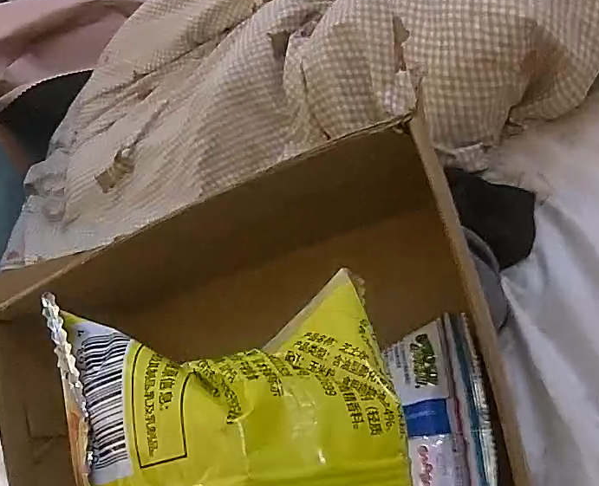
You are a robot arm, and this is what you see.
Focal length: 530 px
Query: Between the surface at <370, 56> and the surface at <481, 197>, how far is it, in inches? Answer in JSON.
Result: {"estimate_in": 6.0}
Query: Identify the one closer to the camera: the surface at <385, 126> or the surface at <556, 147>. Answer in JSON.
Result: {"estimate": "surface at <385, 126>"}
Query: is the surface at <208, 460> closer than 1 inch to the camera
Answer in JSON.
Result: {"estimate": false}
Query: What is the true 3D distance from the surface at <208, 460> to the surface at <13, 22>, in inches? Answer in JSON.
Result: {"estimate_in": 41.5}
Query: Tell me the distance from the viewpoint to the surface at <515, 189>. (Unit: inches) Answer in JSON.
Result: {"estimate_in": 14.3}
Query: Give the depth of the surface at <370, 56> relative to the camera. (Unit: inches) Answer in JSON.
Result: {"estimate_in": 16.8}
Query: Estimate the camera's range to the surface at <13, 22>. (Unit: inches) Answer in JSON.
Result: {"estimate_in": 34.0}
